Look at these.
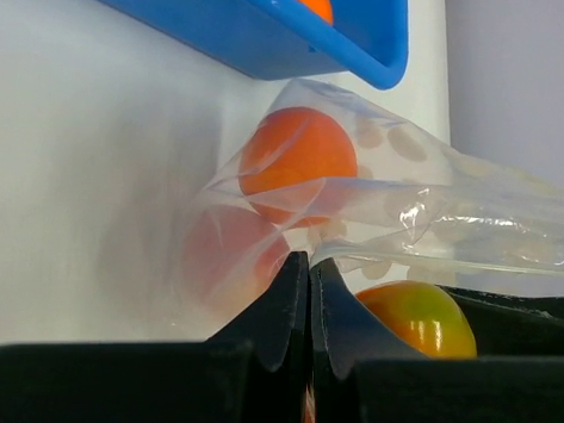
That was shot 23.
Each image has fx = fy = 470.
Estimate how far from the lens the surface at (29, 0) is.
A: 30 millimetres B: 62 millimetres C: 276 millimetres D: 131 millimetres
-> C
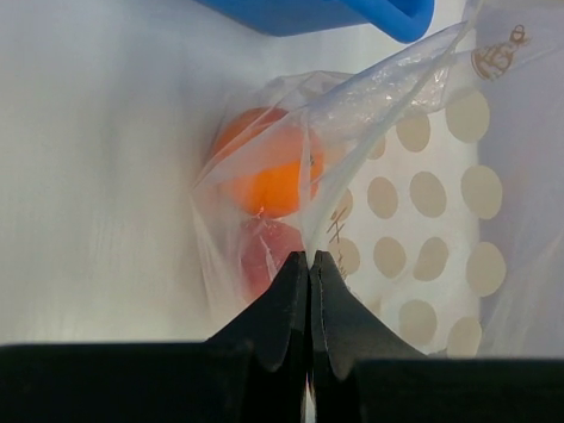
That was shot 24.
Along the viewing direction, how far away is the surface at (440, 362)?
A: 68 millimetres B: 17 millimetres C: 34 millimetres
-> C
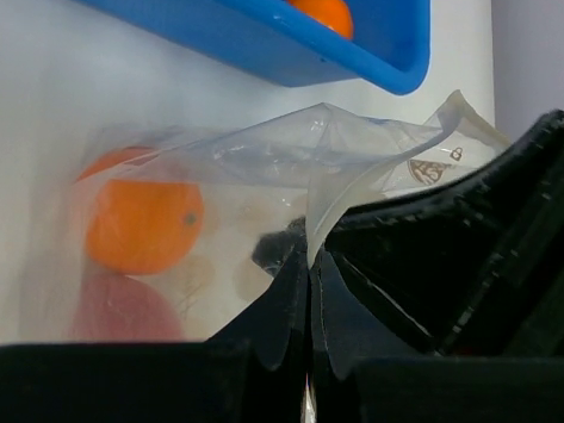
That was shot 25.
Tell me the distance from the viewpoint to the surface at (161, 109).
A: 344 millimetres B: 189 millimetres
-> A
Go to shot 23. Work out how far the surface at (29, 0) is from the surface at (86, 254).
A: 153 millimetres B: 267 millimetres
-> A
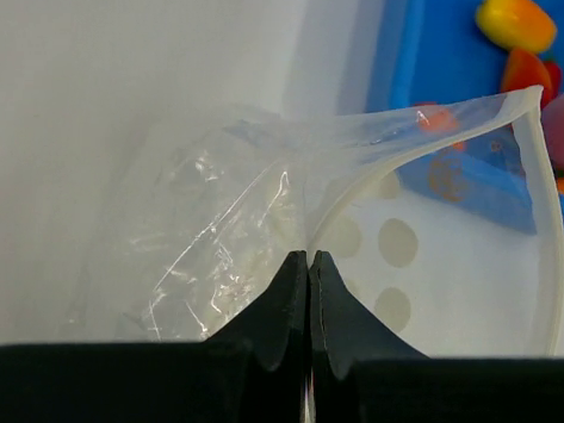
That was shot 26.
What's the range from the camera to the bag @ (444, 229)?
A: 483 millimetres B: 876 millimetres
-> A
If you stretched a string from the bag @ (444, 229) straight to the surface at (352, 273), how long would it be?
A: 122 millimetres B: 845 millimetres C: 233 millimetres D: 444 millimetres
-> A
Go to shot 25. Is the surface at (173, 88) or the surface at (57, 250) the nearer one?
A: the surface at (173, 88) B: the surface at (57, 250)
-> B
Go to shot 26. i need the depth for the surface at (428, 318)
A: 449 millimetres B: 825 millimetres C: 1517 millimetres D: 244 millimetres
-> A
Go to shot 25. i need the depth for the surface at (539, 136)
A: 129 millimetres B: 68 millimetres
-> A
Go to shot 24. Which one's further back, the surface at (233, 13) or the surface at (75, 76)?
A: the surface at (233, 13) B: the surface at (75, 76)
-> A
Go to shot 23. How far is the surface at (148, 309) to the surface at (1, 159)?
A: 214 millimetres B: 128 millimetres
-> B
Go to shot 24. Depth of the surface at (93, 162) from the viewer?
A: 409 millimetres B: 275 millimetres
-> B
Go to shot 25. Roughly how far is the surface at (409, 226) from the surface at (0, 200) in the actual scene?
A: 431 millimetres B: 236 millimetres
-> B
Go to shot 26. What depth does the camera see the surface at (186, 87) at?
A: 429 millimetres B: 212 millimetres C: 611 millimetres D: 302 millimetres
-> A
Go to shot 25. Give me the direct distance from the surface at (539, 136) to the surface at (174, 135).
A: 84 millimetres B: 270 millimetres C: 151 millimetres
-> B
